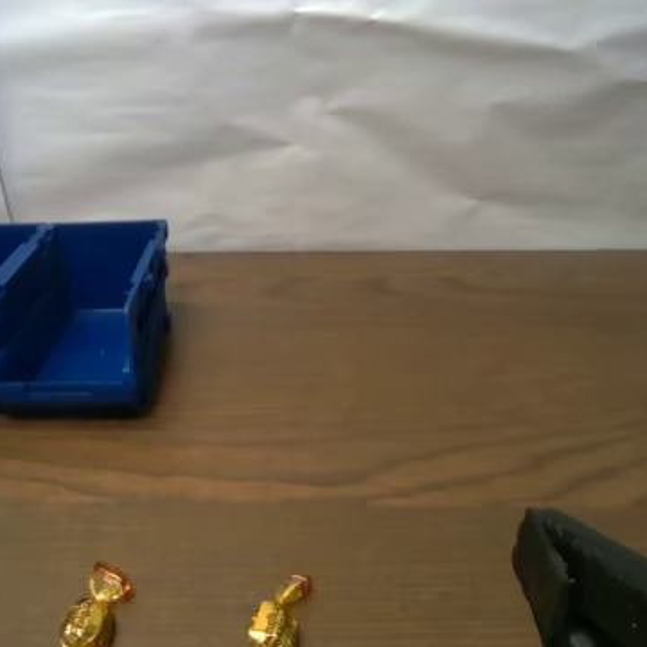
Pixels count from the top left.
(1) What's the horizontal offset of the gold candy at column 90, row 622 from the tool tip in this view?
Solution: 70 mm to the left
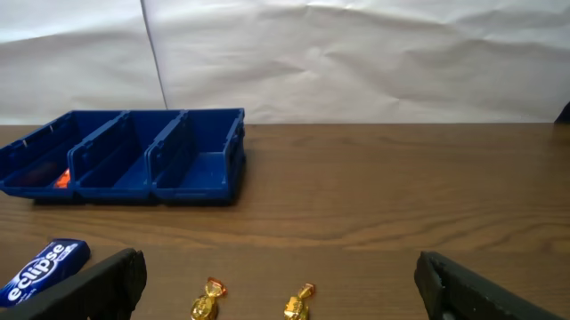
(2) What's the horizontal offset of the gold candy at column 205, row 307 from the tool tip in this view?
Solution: 70 mm to the left
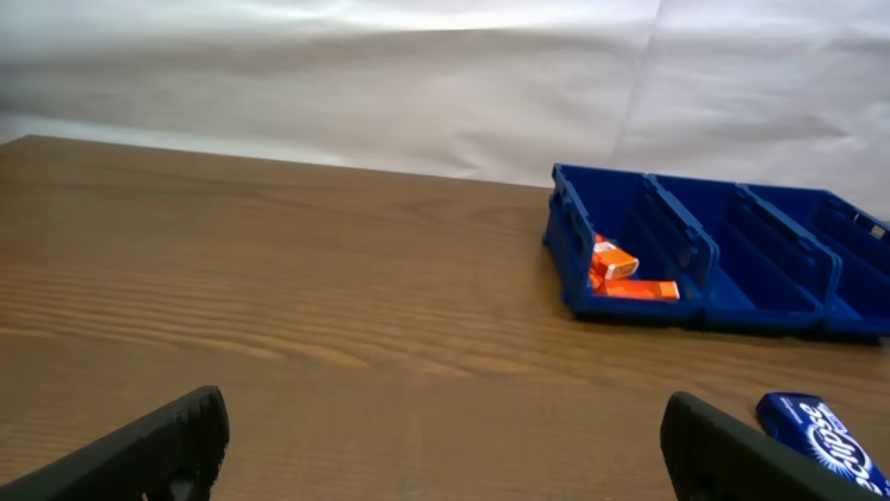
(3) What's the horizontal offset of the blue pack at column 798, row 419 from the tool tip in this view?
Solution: 219 mm to the right
